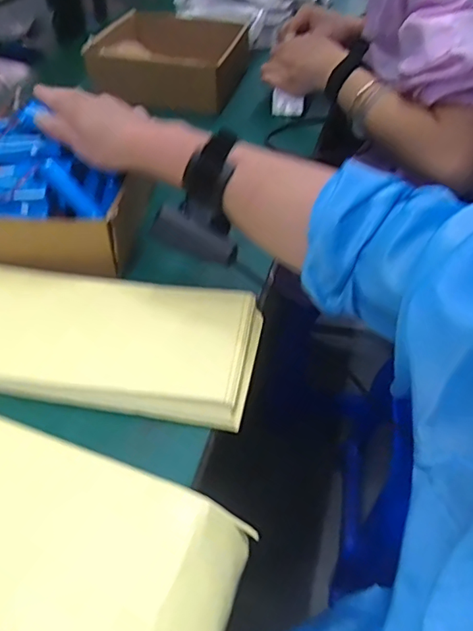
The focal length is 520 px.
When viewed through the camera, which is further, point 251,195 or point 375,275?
point 251,195

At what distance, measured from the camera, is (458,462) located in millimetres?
289

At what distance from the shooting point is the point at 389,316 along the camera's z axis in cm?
32.7

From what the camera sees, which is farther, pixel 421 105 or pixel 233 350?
pixel 421 105

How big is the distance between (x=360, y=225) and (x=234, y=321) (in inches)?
5.32

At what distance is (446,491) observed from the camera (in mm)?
298

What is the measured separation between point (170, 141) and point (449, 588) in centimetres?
34.4

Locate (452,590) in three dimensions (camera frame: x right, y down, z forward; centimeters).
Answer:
(9.9, 12.5, 23.9)

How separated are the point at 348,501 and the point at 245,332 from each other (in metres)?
0.68

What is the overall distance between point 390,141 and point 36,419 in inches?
19.30

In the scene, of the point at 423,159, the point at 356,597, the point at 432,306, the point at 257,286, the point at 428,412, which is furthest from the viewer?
the point at 423,159

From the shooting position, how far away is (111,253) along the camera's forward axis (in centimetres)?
45.6

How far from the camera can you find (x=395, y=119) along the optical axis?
578mm

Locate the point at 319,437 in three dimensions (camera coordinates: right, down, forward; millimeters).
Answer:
(189, 278, 1187)

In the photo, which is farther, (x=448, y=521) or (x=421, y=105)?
(x=421, y=105)

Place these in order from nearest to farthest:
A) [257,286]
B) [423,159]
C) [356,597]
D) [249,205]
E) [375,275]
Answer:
[375,275], [249,205], [257,286], [356,597], [423,159]

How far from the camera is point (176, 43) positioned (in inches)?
32.94

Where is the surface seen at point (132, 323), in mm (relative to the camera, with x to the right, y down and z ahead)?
(-86, 7, 427)

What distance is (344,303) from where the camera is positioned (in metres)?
0.36

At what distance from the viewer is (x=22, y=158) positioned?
0.45 meters

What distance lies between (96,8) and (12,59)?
5.640ft

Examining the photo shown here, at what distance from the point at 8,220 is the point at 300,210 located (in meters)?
0.24

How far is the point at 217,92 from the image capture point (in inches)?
27.92
